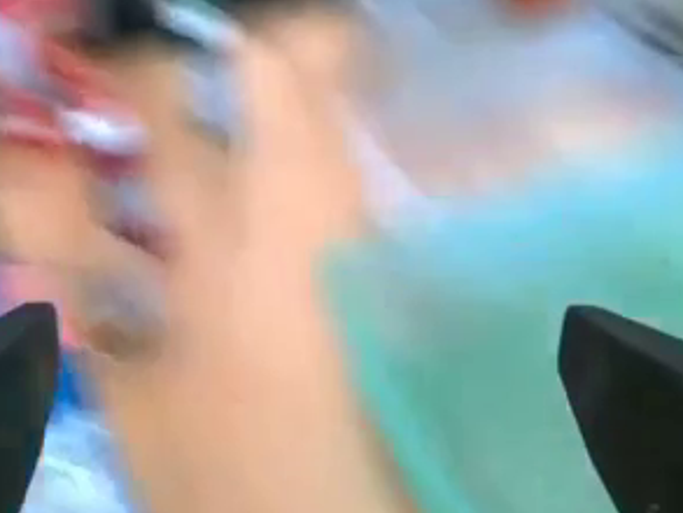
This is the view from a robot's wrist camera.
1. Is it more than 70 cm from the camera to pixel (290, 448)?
no
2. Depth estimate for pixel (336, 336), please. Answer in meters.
0.397 m
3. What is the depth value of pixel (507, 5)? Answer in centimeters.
62.2 cm
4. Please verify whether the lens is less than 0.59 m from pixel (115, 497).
yes
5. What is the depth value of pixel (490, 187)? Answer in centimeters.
48.2 cm
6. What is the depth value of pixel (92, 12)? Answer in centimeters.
68.8 cm
